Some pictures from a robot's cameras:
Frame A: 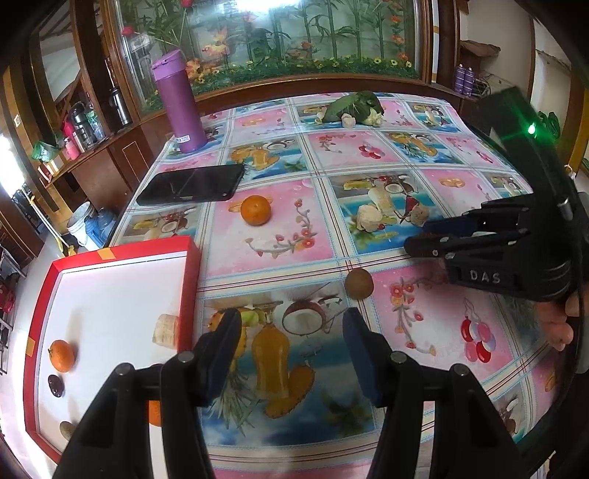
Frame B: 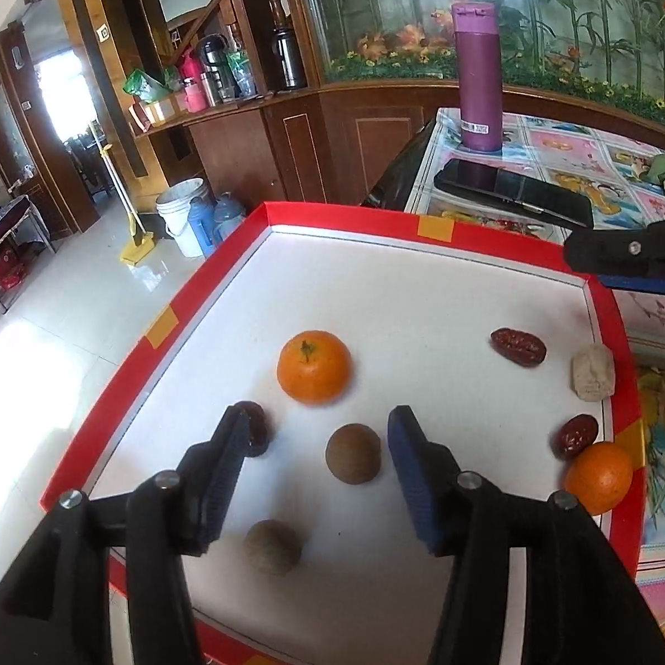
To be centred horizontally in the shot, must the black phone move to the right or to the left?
left
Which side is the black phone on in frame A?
left
